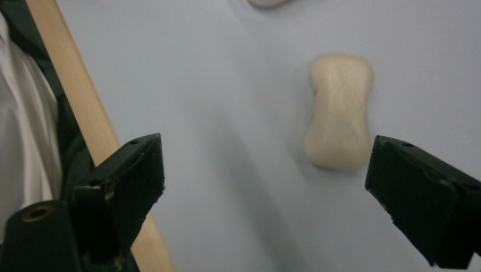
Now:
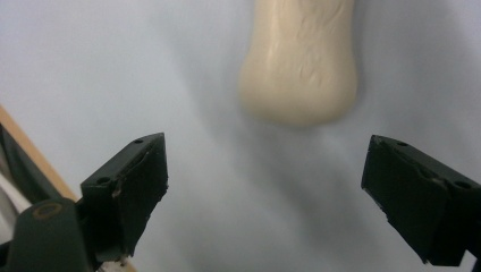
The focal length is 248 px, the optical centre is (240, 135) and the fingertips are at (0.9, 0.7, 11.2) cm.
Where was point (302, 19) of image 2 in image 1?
[346, 108]
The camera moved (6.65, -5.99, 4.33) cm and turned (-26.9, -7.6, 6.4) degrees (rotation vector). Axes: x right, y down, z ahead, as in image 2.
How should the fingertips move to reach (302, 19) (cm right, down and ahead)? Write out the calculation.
Same point in image 1: (346, 108)
Lens distortion: small
With the camera's turn undone = (346, 108) rotated by (26.9, 7.6, -6.4) degrees = (404, -54)
Parallax in x = 404 − 302 = 102 px
Pixels from centre = 404 − 240 = 164 px
Depth = (focal length × move right − pixels from centre × move ahead) / parallax = (248 × 6.65 − 164 × 4.33) / 102 = (1649.2 − 710.12) / 102 = 939.08 / 102 = 9.2 cm
Right of the camera = (x − centre x) × depth / focal length = (302 − 240) × 9.2 / 248 = 2.3 cm
Down from the camera = (y − centre y) × depth / focal length = (19 − 135) × 9.2 / 248 = -4.3 cm
From the fingertips = (right, down, depth) − fingertips = (2.3, -4.3, 9.2) − (0.9, 0.7, 11.2) = (1.4, -5.0, -2.0) cm
Between the fingers? no
